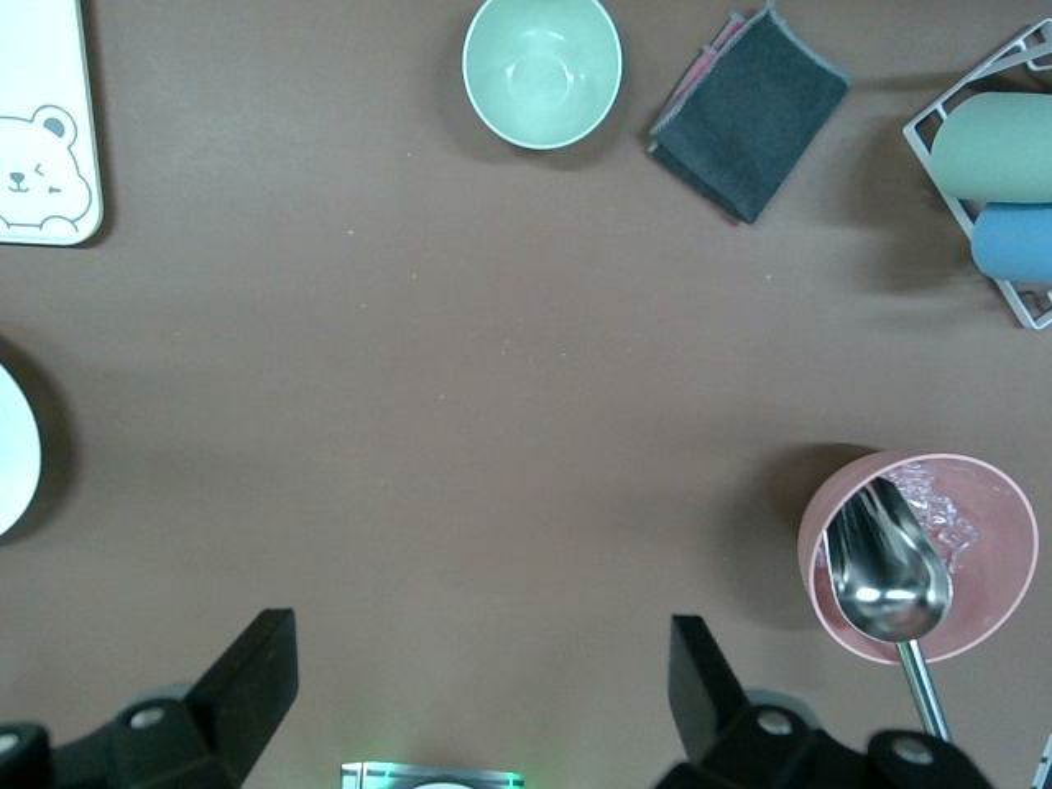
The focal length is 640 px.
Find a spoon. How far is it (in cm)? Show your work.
Position in the image: (893, 587)
Opposite edges: (870, 635), (951, 585)
Span in pixels = √((951 - 870)² + (635 - 585)²) = 95 px
Real span ≈ 8.2 cm
Distance from the camera = focal length · real span / span in pixels = 640 · 8.2 / 95 = 55.2 cm
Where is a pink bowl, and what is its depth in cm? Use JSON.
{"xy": [992, 579], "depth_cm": 58.2}
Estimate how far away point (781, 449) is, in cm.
60.9
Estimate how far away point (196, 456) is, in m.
0.594
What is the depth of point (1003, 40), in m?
0.532
